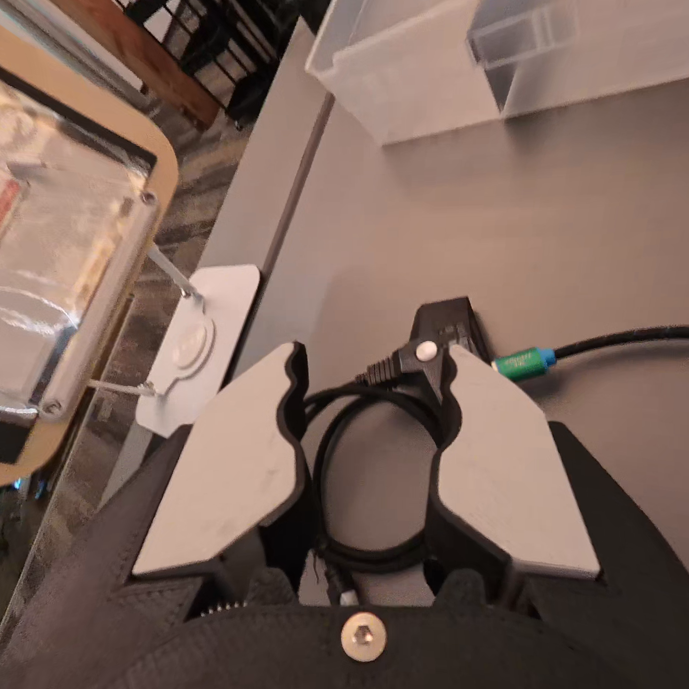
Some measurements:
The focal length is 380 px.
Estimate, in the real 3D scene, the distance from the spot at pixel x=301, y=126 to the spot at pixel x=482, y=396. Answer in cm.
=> 54.6cm
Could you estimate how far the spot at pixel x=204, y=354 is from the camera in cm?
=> 46.5cm
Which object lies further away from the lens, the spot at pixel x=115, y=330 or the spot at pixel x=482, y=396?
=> The spot at pixel x=115, y=330
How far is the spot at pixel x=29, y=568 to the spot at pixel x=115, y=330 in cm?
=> 146.3cm
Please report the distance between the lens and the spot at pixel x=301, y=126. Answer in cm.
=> 54.1cm
